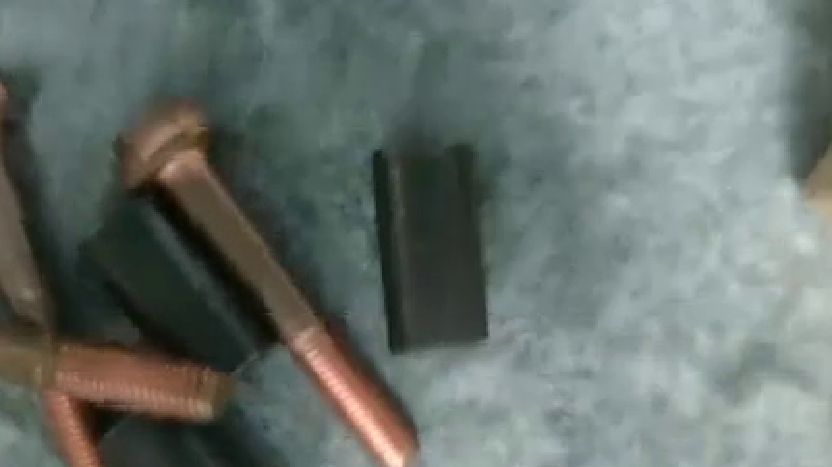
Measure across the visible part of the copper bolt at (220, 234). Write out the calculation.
Actual span ≈ 6.7 cm
Endpoints: (143, 120), (365, 447)
Apparent span = √((365 - 143)² + (447 - 120)²) = 395 px
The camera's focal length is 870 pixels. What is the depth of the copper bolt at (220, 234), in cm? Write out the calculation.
Distance from the camera = focal length × actual span / apparent span = 870 × 6.7 / 395 = 14.8 cm
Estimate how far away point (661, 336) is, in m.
0.16
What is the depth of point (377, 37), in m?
0.15
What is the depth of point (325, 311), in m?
0.16
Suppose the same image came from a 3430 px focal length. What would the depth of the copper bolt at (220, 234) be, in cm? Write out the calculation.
Distance from the camera = focal length × actual span / apparent span = 3430 × 6.7 / 395 = 58.2 cm
